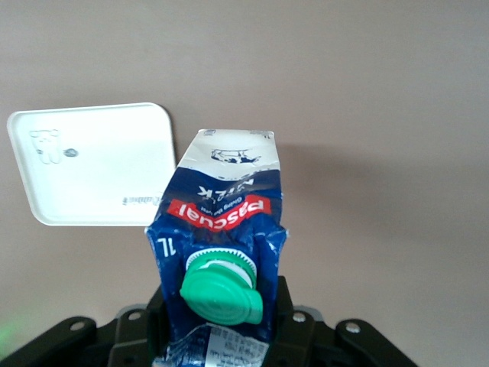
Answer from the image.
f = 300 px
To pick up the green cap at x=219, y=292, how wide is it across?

Around 31 mm across.

